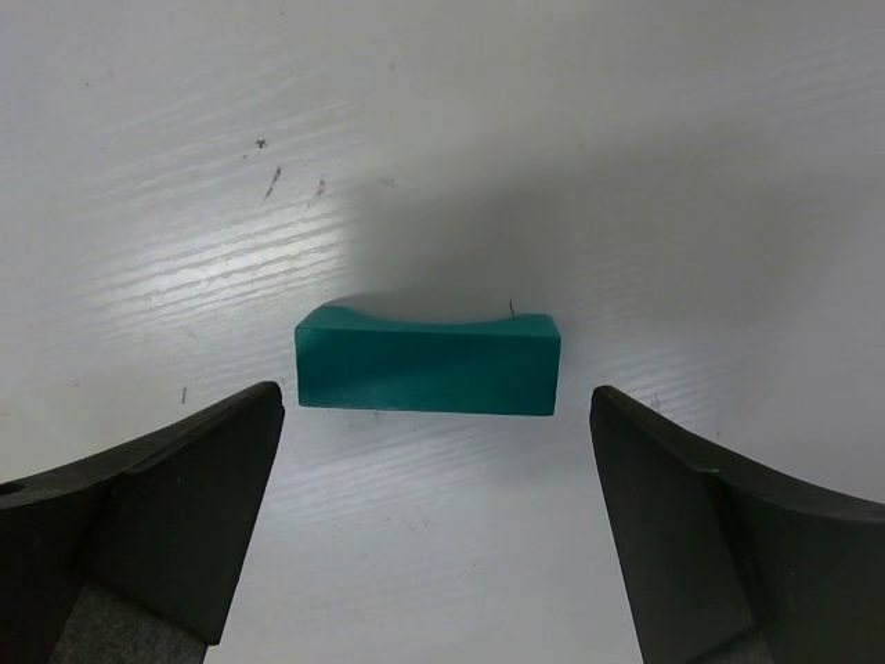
Grasp planning: width of the teal arch block?
Answer: 2.5 cm
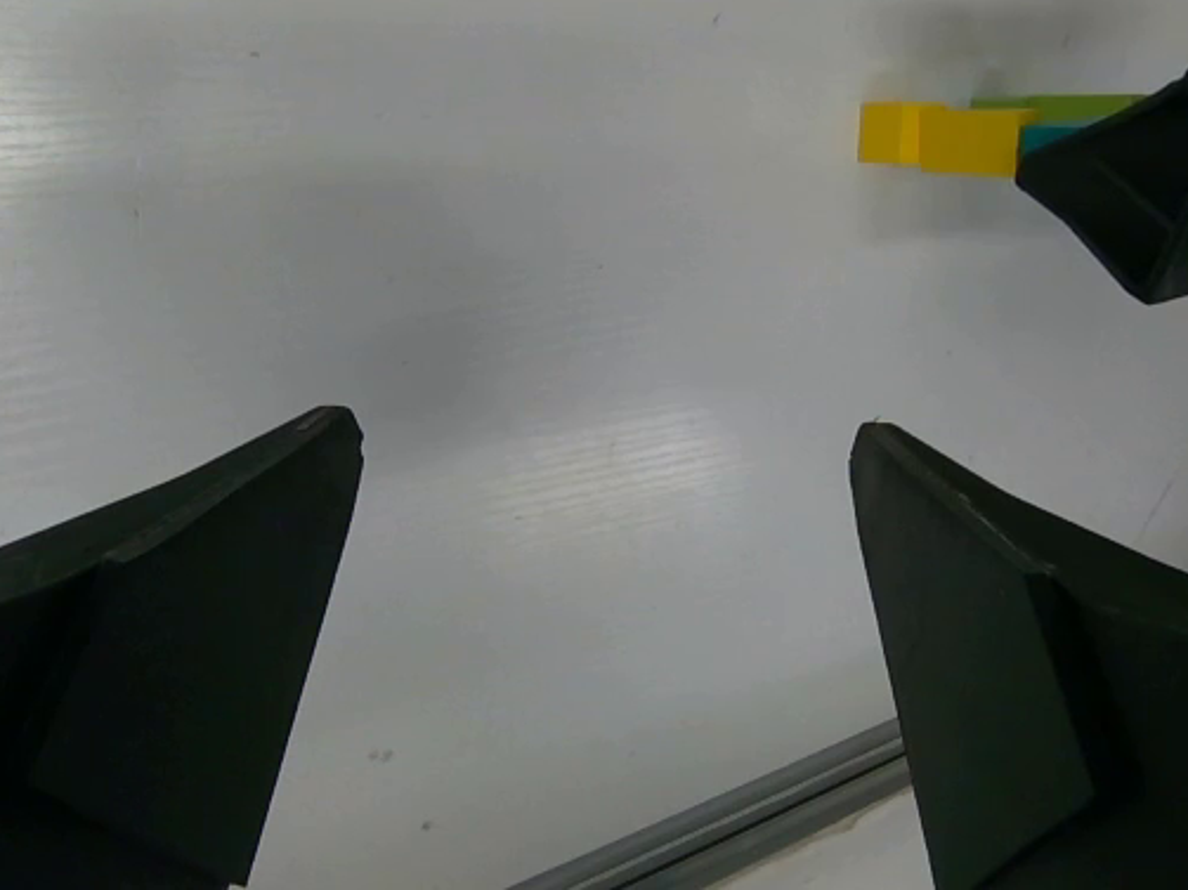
Grasp planning: width of the yellow block?
Answer: 2.5 cm
